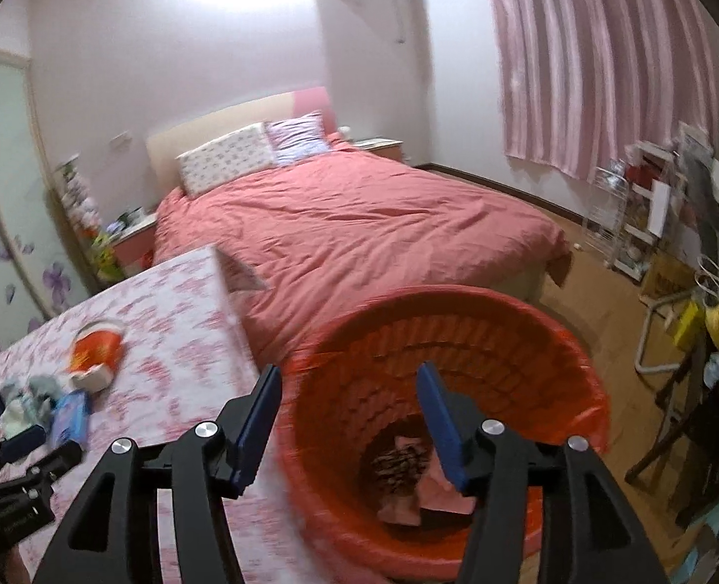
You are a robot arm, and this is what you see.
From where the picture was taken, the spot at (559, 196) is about 1.90 metres away.
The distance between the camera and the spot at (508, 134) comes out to 2.00 metres.
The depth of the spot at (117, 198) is 1.68 metres.
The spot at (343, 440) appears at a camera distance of 0.30 metres.
